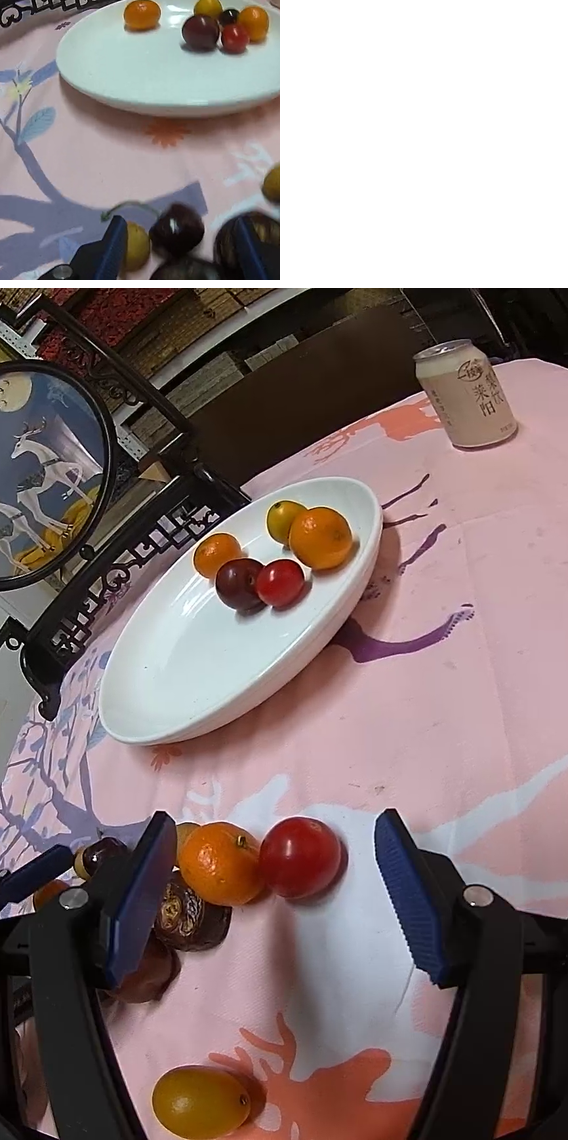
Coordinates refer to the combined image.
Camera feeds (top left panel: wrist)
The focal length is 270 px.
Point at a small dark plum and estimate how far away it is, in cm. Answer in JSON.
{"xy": [177, 235], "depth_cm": 12.4}
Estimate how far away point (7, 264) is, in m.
0.133
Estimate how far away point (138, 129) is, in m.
0.203
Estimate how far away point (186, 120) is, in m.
0.209
